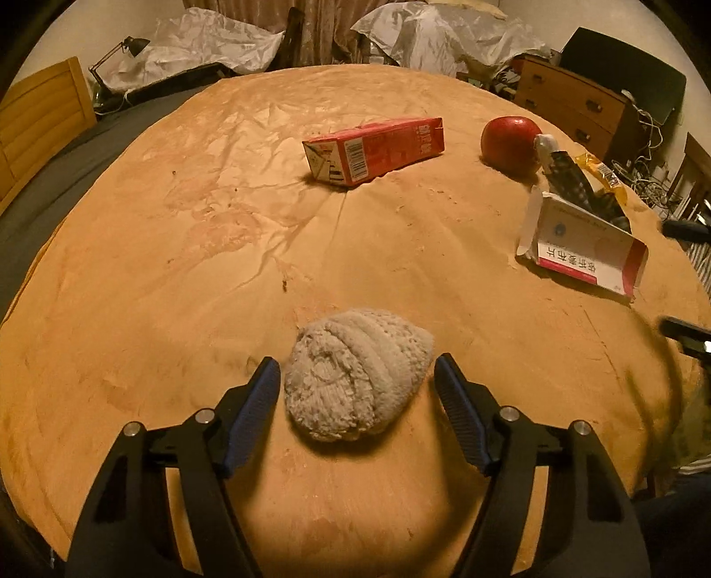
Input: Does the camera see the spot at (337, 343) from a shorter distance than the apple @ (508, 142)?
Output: Yes
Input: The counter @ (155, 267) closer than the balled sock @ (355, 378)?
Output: No
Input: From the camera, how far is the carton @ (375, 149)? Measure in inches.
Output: 8 inches
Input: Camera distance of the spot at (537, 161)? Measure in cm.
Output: 21 centimeters
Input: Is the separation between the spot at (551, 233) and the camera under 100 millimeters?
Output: No
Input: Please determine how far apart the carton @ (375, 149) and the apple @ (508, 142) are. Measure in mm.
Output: 142 millimeters
